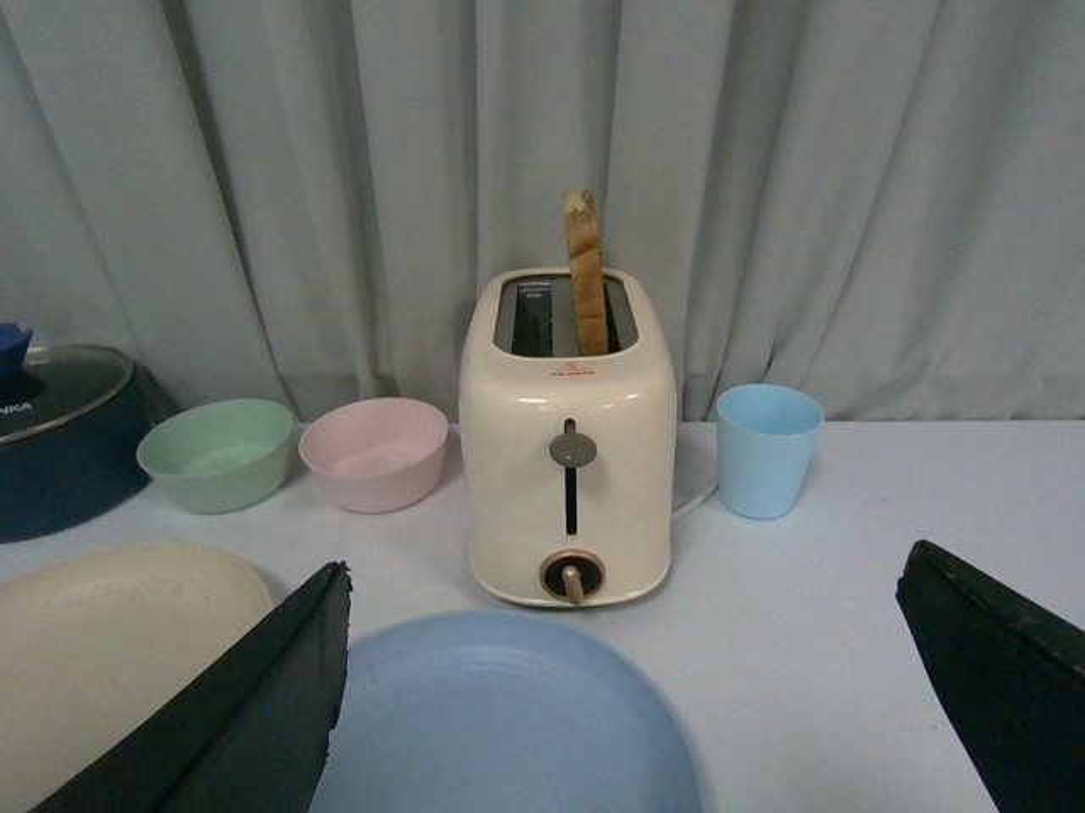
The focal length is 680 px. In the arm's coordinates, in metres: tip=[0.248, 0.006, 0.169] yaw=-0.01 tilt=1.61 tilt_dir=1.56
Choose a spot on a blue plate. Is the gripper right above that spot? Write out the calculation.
Blue plate: pixel (500, 720)
Going straight down, the gripper lands: below the image
Offset right in the image: about -0.039 m
Offset up in the image: about 0.163 m
Image right, in the arm's axes = (cos(yaw), sin(yaw)) = (cos(-0.01), sin(-0.01)) = (1.000, -0.010)
Image up, in the arm's axes = (-sin(yaw), cos(yaw)) = (0.010, 1.000)
Move = offset right * image right + offset up * image up = -0.039 * (1.000, -0.010) + 0.163 * (0.010, 1.000) = (-0.037, 0.163) m
New position = tip + move = (0.248, 0.006) + (-0.037, 0.163) = (0.211, 0.169) m
Distance to move = sqrt((-0.037)^2 + 0.163^2) = 0.167 m
Lined up (within 0.02 m)? 0.167 >= 0.02, so no
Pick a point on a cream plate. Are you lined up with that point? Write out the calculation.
Cream plate: pixel (119, 636)
Going straight down, the gripper lands: below the image
Offset right in the image: about -0.279 m
Offset up in the image: about 0.222 m
Image right, in the arm's axes = (cos(yaw), sin(yaw)) = (cos(-0.01), sin(-0.01)) = (1.000, -0.010)
Image up, in the arm's axes = (-sin(yaw), cos(yaw)) = (0.010, 1.000)
Move = offset right * image right + offset up * image up = -0.279 * (1.000, -0.010) + 0.222 * (0.010, 1.000) = (-0.277, 0.225) m
New position = tip + move = (0.248, 0.006) + (-0.277, 0.225) = (-0.029, 0.231) m
Distance to move = sqrt((-0.277)^2 + 0.225^2) = 0.357 m
Lined up (within 0.02 m)? 0.357 >= 0.02, so no
